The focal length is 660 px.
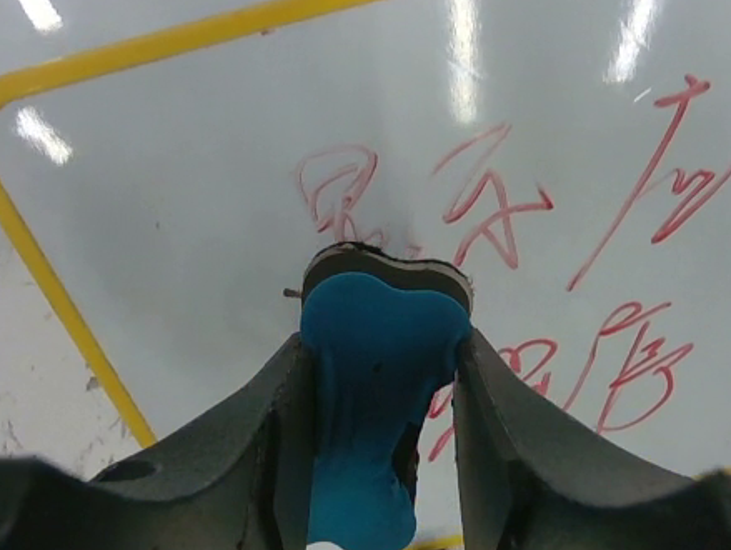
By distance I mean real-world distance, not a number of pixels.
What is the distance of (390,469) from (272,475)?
56mm

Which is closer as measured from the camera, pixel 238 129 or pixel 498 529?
pixel 498 529

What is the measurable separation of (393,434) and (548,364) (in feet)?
0.316

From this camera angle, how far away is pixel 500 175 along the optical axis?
7.02 inches

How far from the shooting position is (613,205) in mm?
186

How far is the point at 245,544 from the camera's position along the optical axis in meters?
0.073

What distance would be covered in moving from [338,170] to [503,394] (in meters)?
0.089

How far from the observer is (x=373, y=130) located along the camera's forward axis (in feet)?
0.556

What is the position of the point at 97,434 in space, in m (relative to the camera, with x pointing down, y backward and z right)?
(0.073, -0.306, -0.123)

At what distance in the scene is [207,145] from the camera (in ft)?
0.554

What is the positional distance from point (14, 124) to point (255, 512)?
0.129m

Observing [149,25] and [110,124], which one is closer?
[110,124]

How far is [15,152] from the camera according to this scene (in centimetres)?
16.6

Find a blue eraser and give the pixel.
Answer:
(365,395)

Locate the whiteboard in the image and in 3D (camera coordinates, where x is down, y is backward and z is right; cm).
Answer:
(187,180), at (-2.5, -17.3, -4.7)

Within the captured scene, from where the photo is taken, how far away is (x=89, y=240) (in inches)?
7.09

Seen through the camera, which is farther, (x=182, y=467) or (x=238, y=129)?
(x=238, y=129)

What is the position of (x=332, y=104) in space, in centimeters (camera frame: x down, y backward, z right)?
(-4.3, -16.5, -0.8)

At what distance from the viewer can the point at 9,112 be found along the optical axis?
16.1 cm
